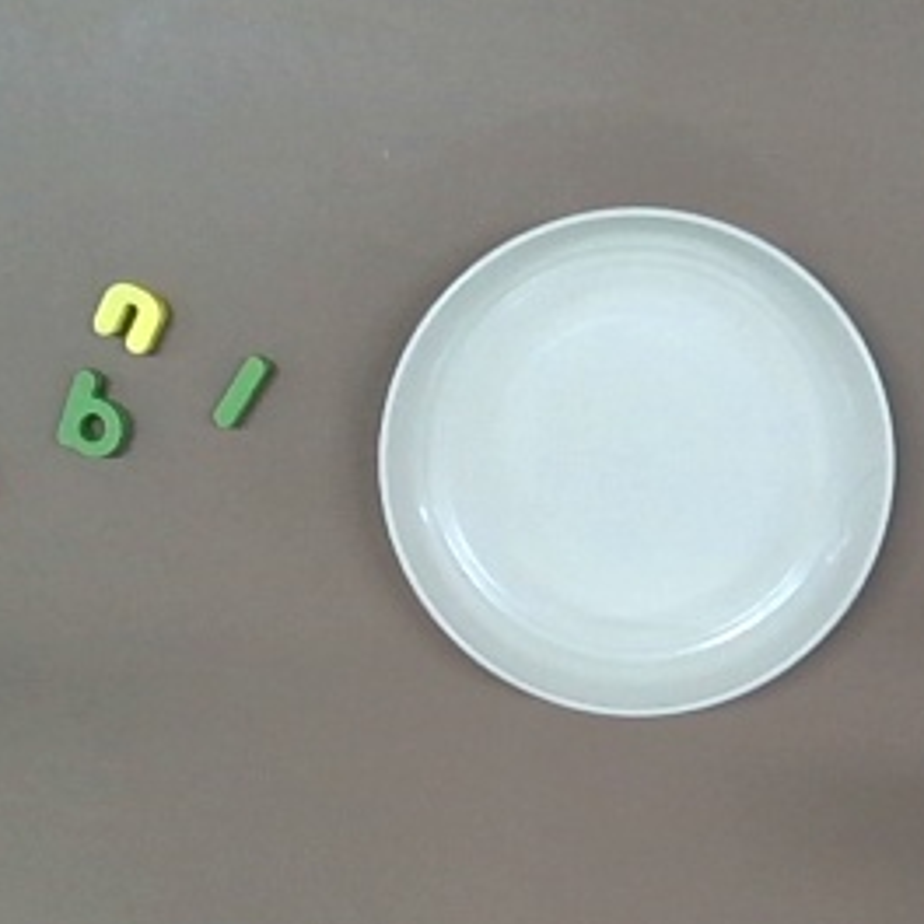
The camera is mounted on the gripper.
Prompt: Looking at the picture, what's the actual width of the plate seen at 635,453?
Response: 19.8 centimetres.

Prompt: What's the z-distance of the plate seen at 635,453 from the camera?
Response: 54.3 centimetres.

